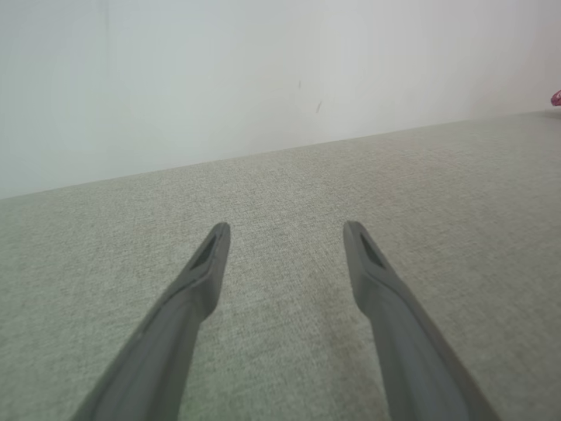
Point (531, 15) — depth?
The photo places point (531, 15) at a depth of 0.518 m.

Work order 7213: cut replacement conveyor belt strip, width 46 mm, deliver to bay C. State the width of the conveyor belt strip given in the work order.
46 mm

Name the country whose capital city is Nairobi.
Kenya

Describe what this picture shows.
Two dark gripper fingers reach over a mostly empty, speckled grey surface with a plain pale wall behind it and a small reddish object at the right edge.

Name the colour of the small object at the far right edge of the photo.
Pinkish red

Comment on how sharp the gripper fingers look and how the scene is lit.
The scene is softly and evenly lit, and the dark fingers look slightly soft.

What's farther from the viewpoint: point (324, 158) or the white wall at (200, 87)?
As for point (324, 158) and the white wall at (200, 87), the farther away is the white wall at (200, 87).

